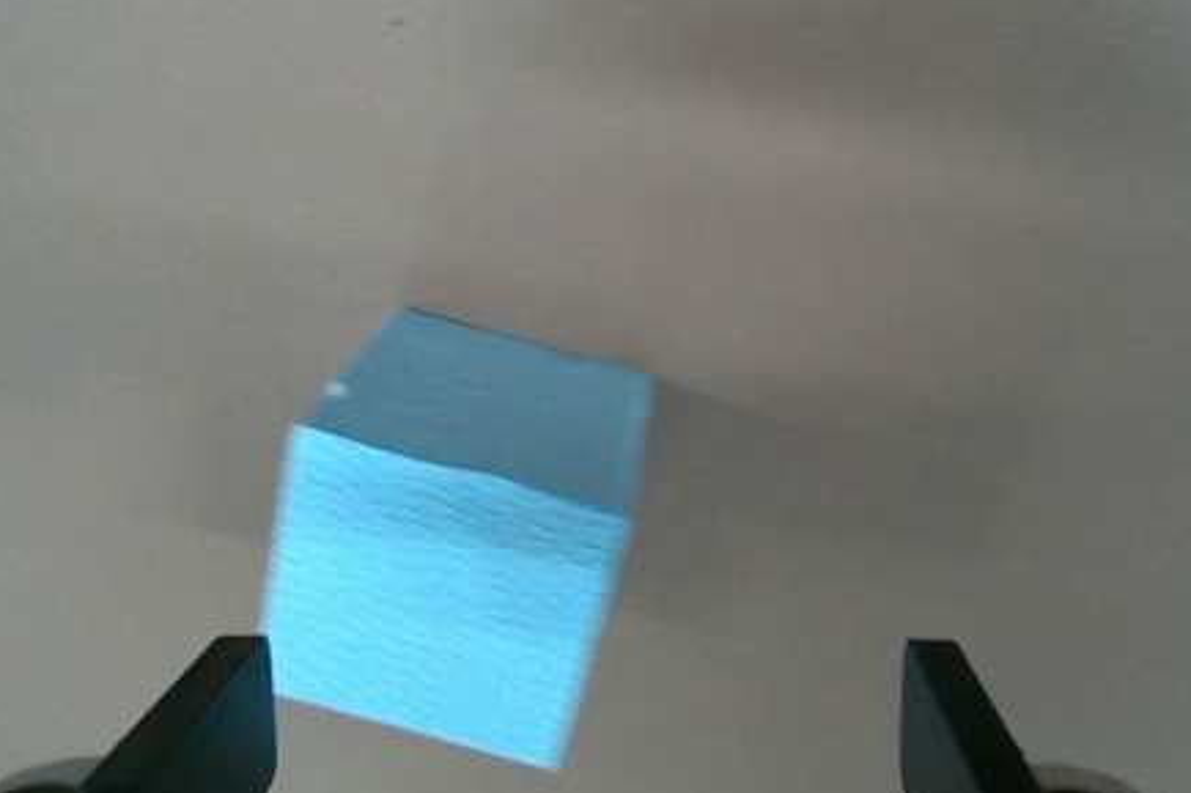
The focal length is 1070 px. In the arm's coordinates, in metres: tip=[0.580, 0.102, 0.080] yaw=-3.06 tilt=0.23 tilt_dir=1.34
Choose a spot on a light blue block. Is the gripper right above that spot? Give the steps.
Light blue block: at (459, 539)
Spot straight below the gripper: (603, 615)
Error right in the image ≈ -0.025 m
Error up in the image ≈ 0.014 m
Image right, in the arm's axes = (cos(yaw), sin(yaw)) = (cos(-3.06), sin(-3.06)) = (-0.997, -0.082)
Image up, in the arm's axes = (-sin(yaw), cos(yaw)) = (0.082, -0.997)
Move = error right × image right + error up × image up = -0.025 × (-0.997, -0.082) + 0.014 × (0.082, -0.997) = (0.026, -0.012) m
Goal = tip + move = (0.580, 0.102) + (0.026, -0.012) = (0.606, 0.090) m
Length of the move = √(0.026² + (-0.012)²) = 0.029 m
Lined up (within 0.02 m)? 0.029 ≥ 0.02, so no
